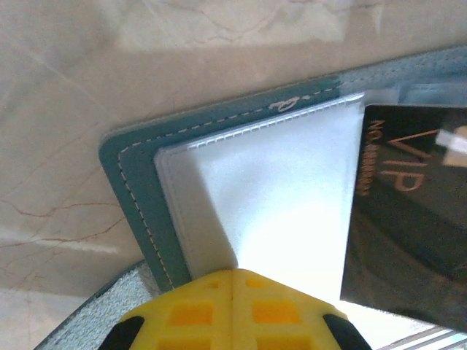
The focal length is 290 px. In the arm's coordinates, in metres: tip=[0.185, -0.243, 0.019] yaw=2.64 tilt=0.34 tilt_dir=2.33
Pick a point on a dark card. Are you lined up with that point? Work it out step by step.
Dark card: at (406, 269)
Where the gripper would land: (225, 269)
Error right in the picture ≈ 0.056 m
Error up in the picture ≈ 0.001 m
Picture right, in the arm's axes = (cos(yaw), sin(yaw)) = (cos(2.64), sin(2.64)) = (-0.877, 0.481)
Picture up, in the arm's axes = (-sin(yaw), cos(yaw)) = (-0.481, -0.877)
Move = error right * picture right + error up * picture up = 0.056 * (-0.877, 0.481) + 0.001 * (-0.481, -0.877) = (-0.050, 0.026) m
Goal = tip + move = (0.185, -0.243) + (-0.050, 0.026) = (0.135, -0.217) m
Length of the move = sqrt((-0.050)^2 + 0.026^2) = 0.056 m
Lined up (within 0.02 m)? 0.056 >= 0.02, so no
